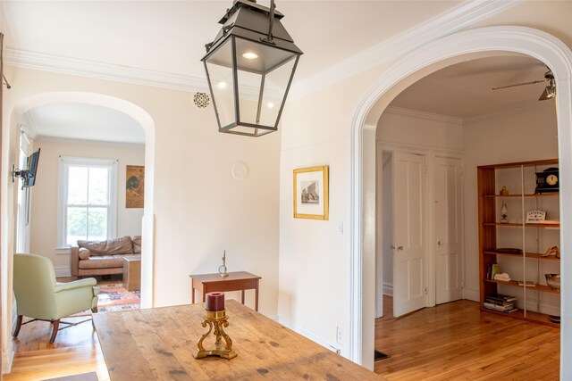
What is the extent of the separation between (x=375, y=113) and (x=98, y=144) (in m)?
6.59

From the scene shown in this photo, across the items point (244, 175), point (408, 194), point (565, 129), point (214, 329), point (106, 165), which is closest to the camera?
point (214, 329)

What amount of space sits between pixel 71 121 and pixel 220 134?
133 inches

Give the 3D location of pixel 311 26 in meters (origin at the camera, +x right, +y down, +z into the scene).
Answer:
(0.19, -1.20, 2.98)

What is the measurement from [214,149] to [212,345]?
2.94 metres

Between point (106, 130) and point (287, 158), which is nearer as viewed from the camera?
point (287, 158)

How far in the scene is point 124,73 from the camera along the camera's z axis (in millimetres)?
3891

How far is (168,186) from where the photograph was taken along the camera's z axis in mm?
4152

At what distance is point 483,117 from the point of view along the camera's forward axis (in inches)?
234

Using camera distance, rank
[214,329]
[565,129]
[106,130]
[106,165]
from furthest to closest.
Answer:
1. [106,165]
2. [106,130]
3. [565,129]
4. [214,329]

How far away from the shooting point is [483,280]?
221 inches

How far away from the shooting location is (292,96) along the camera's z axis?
4594 mm

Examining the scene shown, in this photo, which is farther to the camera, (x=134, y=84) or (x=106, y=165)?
(x=106, y=165)

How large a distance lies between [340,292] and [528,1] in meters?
2.59

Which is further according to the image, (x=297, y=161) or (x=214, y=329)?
(x=297, y=161)

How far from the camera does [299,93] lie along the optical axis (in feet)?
14.6

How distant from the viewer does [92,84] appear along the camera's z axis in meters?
3.80

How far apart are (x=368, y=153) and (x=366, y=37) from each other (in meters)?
0.96

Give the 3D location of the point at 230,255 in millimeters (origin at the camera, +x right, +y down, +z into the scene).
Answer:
(-614, 717, 4473)

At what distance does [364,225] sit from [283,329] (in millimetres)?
1690

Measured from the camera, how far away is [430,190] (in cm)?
578

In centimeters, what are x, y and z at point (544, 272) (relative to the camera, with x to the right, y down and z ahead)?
(335, 107, 527)

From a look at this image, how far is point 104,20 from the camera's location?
2953 millimetres
